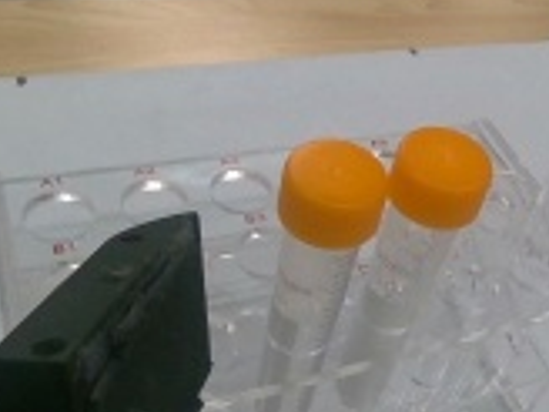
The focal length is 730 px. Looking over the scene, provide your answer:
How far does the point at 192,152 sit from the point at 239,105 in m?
0.041

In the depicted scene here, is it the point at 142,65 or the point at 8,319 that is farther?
the point at 142,65

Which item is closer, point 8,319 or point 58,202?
point 8,319

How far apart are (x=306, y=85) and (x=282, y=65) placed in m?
0.019

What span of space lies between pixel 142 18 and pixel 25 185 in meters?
0.253

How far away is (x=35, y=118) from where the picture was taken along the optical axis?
33.0cm

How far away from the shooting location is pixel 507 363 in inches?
8.54

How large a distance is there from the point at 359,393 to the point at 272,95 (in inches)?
7.86

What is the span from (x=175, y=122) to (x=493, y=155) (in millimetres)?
159

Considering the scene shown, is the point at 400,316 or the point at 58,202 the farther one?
the point at 58,202

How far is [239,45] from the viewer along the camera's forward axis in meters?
0.425

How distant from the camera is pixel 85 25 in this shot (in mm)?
422

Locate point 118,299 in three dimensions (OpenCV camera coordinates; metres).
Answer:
(-0.015, 0.009, 0.075)

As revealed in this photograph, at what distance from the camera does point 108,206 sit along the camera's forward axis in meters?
0.199

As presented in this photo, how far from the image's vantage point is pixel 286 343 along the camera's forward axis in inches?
6.71

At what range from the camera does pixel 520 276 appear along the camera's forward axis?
0.195 metres

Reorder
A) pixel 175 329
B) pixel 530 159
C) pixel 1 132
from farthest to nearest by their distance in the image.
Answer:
1. pixel 530 159
2. pixel 1 132
3. pixel 175 329

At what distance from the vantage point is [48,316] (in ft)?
0.240

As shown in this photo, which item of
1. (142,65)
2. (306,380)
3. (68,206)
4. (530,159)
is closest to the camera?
(306,380)

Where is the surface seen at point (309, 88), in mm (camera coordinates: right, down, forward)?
(19, -58, 367)

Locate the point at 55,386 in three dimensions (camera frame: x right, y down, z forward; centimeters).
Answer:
(-1.8, 1.6, 6.5)

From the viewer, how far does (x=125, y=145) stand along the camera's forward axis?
1.062 ft

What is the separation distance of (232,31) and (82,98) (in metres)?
0.123
